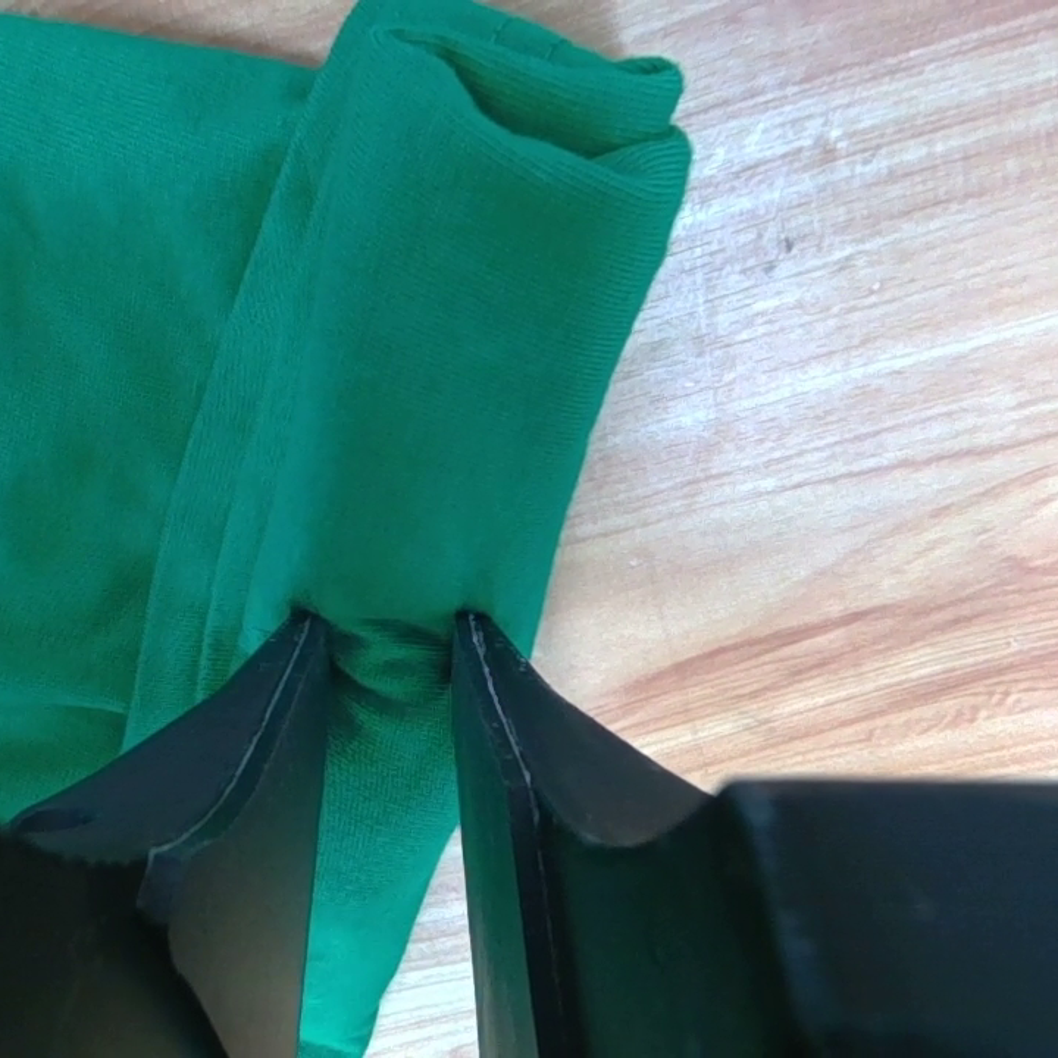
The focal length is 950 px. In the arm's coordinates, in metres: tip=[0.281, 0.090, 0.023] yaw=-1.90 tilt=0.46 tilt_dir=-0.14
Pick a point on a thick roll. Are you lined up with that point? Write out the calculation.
Thick roll: pixel (456, 287)
Where the gripper would land: (387, 634)
Offset right in the picture ≈ 0.010 m
Offset up in the picture ≈ 0.053 m
Picture right, in the arm's axes = (cos(yaw), sin(yaw)) = (cos(-1.90), sin(-1.90)) = (-0.323, -0.946)
Picture up, in the arm's axes = (-sin(yaw), cos(yaw)) = (0.946, -0.323)
Move = offset right × picture right + offset up × picture up = 0.010 × (-0.323, -0.946) + 0.053 × (0.946, -0.323) = (0.047, -0.027) m
Target = tip + move = (0.281, 0.090) + (0.047, -0.027) = (0.328, 0.063) m
Length of the move = √(0.047² + (-0.027)²) = 0.054 m
Lined up (within 0.02 m)? 0.054 ≥ 0.02, so no
